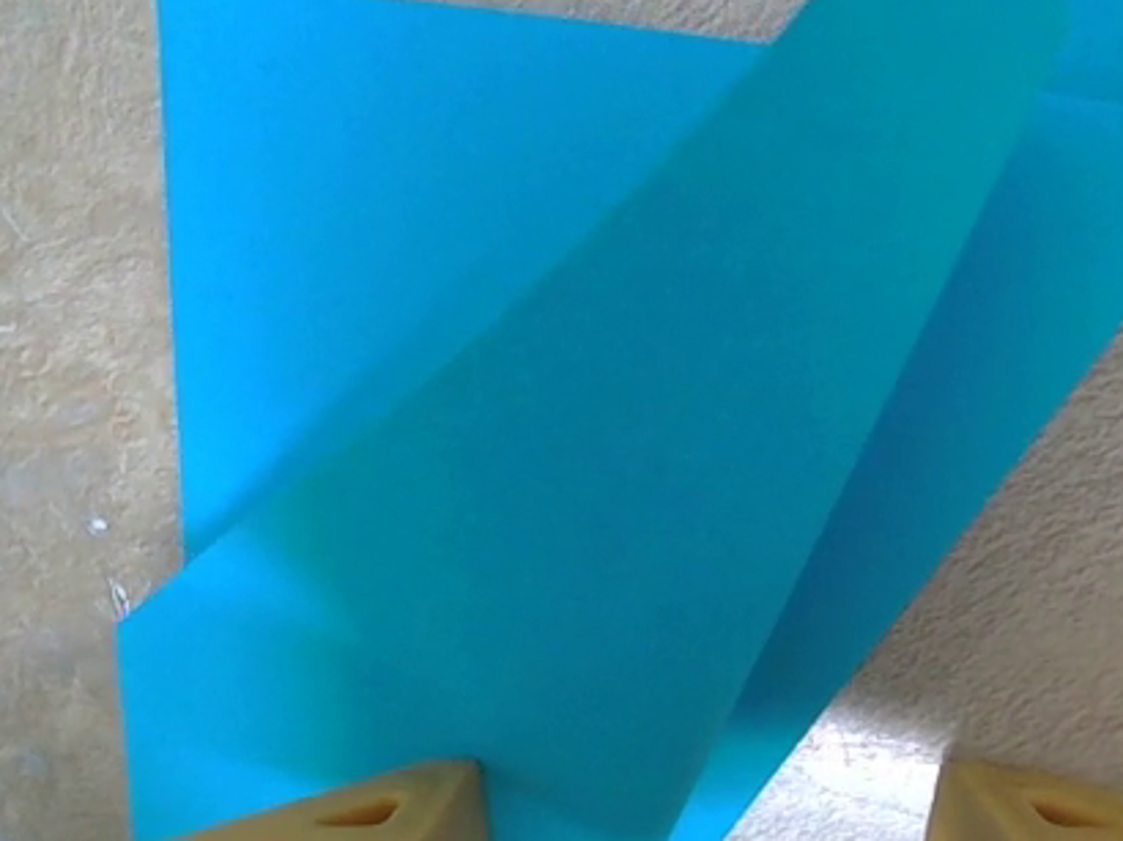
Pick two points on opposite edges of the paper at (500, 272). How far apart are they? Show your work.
Real span ≈ 7.7 cm
Edge pixels: (162, 11), (913, 593)
Span in pixels = √((913 − 162)² + (593 − 11)²) = 950 px
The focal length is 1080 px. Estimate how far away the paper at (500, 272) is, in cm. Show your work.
Depth = focal length × real span / span in pixels = 1080 × 7.7 / 950 = 8.8 cm
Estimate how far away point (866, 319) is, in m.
0.075
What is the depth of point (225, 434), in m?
0.098
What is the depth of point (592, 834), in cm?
9.6
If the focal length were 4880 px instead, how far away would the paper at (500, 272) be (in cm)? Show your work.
Depth = focal length × real span / span in pixels = 4880 × 7.7 / 950 = 39.6 cm
